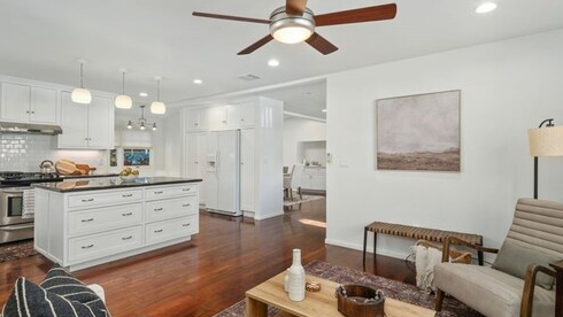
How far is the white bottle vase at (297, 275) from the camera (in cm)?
198.1
